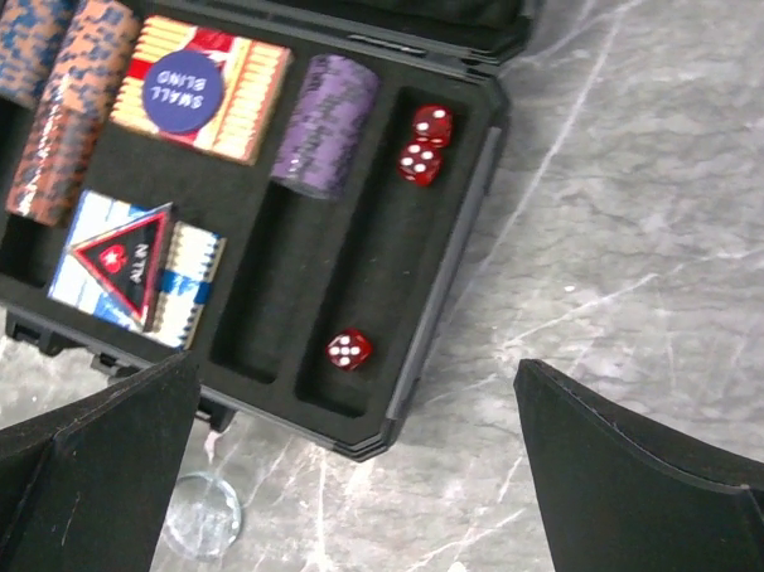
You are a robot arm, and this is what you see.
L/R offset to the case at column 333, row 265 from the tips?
Left by 1.7 cm.

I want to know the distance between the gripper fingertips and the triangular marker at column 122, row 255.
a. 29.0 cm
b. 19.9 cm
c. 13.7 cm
b

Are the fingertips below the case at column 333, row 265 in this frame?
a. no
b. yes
b

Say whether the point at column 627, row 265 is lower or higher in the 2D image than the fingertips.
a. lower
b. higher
b

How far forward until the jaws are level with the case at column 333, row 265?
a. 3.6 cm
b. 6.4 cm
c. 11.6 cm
c

